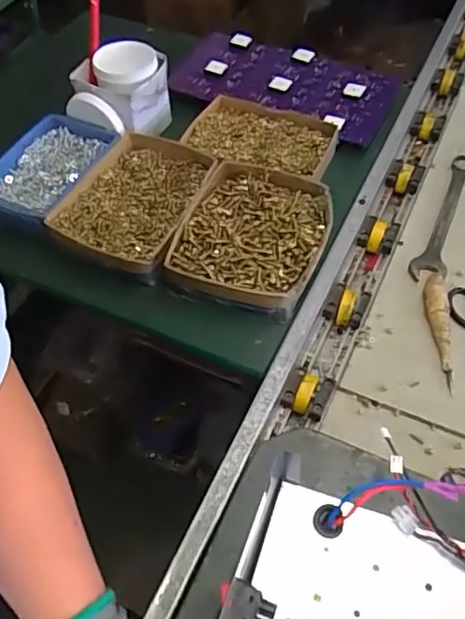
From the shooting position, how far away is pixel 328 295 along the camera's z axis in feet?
2.524

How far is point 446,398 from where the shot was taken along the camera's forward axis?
735mm

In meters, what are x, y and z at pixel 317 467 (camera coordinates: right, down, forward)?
(0.088, 0.164, 0.597)

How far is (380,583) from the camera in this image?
410mm

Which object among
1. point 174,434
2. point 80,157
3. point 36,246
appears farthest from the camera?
point 174,434

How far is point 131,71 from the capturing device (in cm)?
84.3

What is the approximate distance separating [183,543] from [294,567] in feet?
0.573

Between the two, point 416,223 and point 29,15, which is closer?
point 416,223

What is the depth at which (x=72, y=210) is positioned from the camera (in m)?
0.779

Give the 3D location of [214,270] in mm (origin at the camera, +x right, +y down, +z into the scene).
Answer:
(-22, -48, 705)

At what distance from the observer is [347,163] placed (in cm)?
88.4

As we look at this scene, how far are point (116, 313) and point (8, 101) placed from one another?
632 mm

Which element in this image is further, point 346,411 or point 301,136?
point 301,136

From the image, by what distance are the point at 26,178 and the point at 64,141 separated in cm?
8.5

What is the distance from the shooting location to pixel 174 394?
4.664 feet

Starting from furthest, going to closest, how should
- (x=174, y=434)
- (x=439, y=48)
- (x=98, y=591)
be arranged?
(x=174, y=434)
(x=439, y=48)
(x=98, y=591)

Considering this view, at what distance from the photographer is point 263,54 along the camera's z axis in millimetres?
1042

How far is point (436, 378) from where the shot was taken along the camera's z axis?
0.753 metres

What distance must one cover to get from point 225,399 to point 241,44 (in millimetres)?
716

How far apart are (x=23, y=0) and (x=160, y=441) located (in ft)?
3.338

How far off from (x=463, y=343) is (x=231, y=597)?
0.553 meters

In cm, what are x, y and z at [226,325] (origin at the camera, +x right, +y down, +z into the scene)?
(-0.7, 2.0, 72.0)

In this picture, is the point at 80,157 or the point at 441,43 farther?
the point at 441,43
